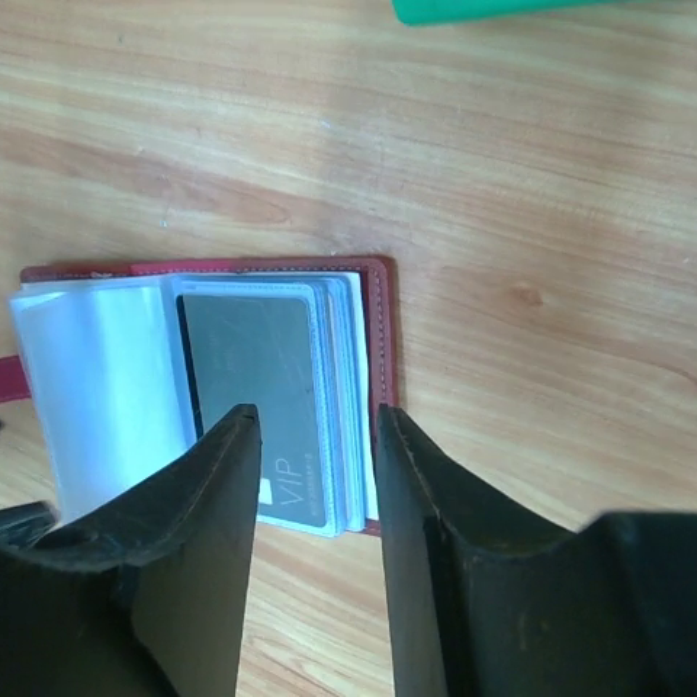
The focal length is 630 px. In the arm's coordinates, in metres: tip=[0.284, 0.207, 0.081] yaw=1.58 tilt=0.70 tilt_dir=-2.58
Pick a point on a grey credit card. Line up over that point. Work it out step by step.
Grey credit card: pixel (247, 333)
Spot straight below the gripper: (382, 345)
Gap right in the image ≈ -0.044 m
Gap up in the image ≈ 0.003 m
Image right, in the arm's axes = (cos(yaw), sin(yaw)) = (cos(1.58), sin(1.58)) = (-0.009, 1.000)
Image up, in the arm's axes = (-sin(yaw), cos(yaw)) = (-1.000, -0.009)
Move = gap right · image right + gap up · image up = -0.044 · (-0.009, 1.000) + 0.003 · (-1.000, -0.009) = (-0.003, -0.044) m
Goal = tip + move = (0.284, 0.207) + (-0.003, -0.044) = (0.281, 0.163) m
Distance to move = √((-0.003)² + (-0.044)²) = 0.044 m
Already lined up (within 0.02 m)? 0.044 ≥ 0.02, so no
